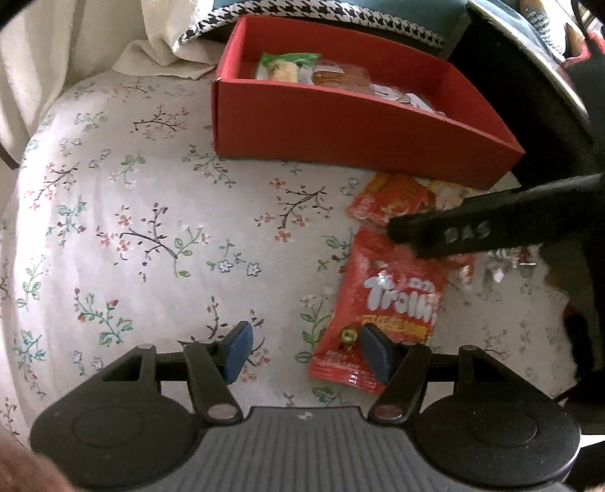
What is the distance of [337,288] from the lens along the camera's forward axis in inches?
7.19

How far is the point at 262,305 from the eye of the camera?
170mm

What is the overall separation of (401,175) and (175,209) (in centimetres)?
18.5

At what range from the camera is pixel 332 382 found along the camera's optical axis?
16.1 cm

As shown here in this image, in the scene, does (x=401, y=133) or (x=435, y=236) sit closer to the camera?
(x=435, y=236)

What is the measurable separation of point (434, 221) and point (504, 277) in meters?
0.171

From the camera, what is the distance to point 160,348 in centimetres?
14.7

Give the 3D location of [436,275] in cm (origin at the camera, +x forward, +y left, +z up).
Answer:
(18.2, -9.4, -0.9)

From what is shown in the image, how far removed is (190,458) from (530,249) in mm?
348

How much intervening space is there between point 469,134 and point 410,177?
6.7 centimetres

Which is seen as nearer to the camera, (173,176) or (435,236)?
(435,236)

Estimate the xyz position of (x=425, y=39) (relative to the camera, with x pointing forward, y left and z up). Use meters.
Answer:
(0.284, -0.179, 0.324)

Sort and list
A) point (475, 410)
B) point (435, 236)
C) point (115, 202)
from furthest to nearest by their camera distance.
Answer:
point (115, 202) > point (435, 236) > point (475, 410)

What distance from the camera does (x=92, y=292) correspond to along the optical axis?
0.147m

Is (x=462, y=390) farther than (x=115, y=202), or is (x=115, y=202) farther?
(x=115, y=202)

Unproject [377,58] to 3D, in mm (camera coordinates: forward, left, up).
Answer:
(273, -93, 251)

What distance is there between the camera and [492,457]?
0.122 ft

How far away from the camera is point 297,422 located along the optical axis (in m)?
0.058

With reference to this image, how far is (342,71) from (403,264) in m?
0.222

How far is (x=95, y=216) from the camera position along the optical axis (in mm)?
164

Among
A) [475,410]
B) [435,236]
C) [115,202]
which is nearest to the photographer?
[475,410]

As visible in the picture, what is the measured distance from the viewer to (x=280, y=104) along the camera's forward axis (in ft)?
0.526

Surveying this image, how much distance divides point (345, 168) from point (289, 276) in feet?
0.345
